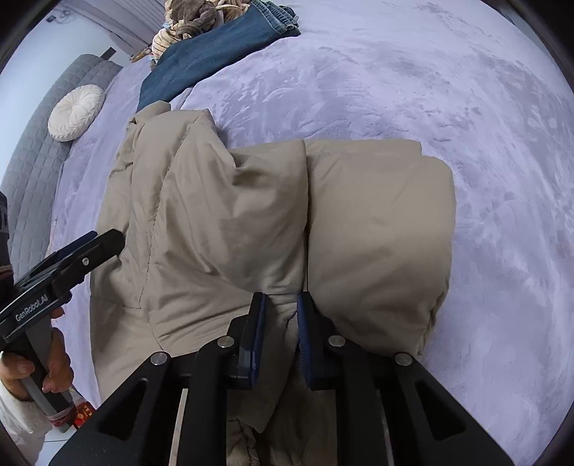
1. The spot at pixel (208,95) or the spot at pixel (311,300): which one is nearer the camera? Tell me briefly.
Should be the spot at pixel (311,300).
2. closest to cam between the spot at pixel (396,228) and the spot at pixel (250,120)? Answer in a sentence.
It's the spot at pixel (396,228).
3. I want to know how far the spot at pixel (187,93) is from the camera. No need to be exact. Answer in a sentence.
It's about 349mm away.
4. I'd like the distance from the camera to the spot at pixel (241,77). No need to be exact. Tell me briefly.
284mm, roughly.
